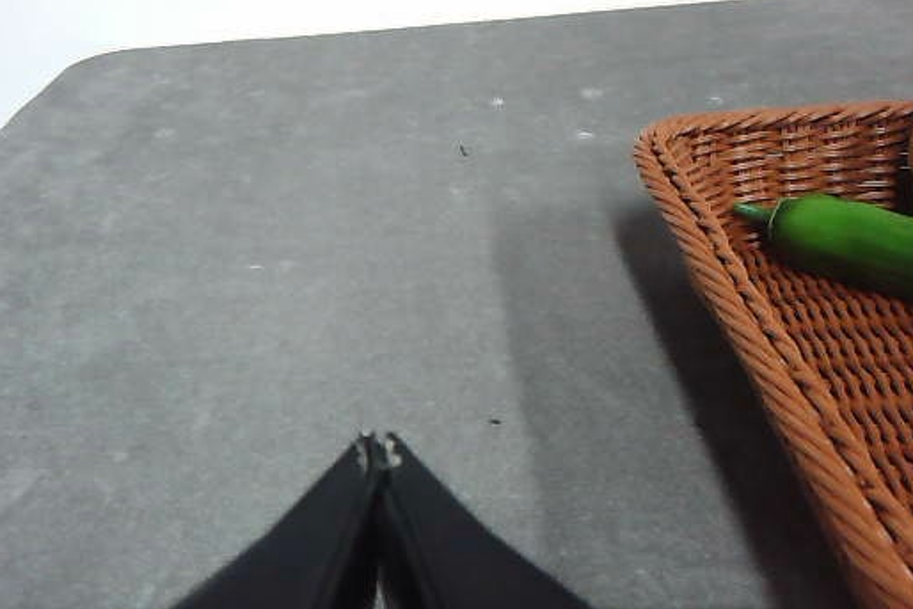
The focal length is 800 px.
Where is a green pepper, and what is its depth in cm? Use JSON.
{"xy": [858, 244], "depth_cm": 31.7}
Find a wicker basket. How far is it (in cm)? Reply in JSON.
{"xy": [835, 357], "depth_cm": 29.8}
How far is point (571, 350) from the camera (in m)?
0.332
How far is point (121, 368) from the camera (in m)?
0.347
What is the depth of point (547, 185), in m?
0.453
